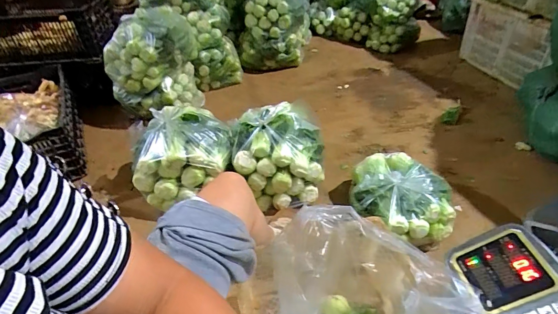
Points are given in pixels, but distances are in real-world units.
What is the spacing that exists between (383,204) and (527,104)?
0.843 m

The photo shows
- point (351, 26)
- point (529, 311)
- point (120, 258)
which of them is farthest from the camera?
point (351, 26)

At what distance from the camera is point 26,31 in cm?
143.9

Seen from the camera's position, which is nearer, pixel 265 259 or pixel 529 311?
pixel 529 311

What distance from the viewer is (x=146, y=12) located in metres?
1.359

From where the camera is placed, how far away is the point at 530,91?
1.367m

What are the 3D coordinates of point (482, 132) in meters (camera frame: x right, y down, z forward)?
(0.876, -0.106, 1.439)

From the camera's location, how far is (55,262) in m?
0.229

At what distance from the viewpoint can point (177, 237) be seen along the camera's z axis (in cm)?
51.5

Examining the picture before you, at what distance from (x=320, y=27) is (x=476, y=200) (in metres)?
1.487

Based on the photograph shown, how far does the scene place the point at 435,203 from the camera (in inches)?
37.64

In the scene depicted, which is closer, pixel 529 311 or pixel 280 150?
pixel 529 311

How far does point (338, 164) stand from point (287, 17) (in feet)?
2.793

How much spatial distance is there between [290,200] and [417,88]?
1010 millimetres

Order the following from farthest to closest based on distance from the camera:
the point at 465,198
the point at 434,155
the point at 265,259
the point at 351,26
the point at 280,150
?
the point at 351,26
the point at 434,155
the point at 465,198
the point at 280,150
the point at 265,259

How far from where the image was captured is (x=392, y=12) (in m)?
2.081

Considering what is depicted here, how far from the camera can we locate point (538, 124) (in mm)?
1256

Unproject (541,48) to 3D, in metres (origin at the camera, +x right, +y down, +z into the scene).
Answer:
(1.207, -0.499, 1.532)

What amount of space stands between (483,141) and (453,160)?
8.09 inches

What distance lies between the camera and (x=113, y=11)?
1.673 metres

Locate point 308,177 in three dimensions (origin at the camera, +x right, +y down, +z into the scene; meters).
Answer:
(0.097, 0.067, 1.083)

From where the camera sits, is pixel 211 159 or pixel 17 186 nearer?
pixel 17 186

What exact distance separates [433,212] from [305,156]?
1.302 ft
